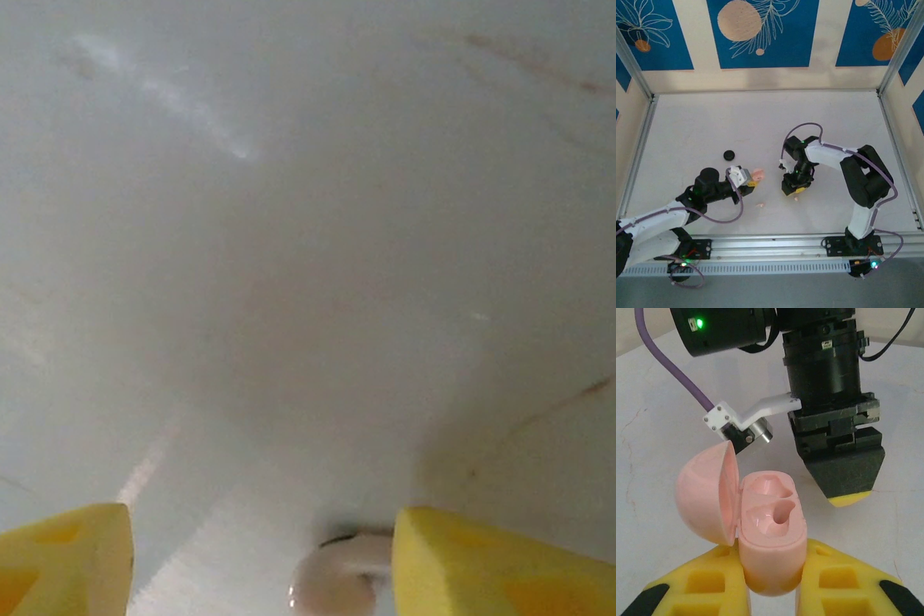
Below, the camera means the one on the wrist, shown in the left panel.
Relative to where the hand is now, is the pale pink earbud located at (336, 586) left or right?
Going by the photo, right.
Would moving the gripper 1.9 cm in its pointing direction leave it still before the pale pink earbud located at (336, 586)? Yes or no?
No.
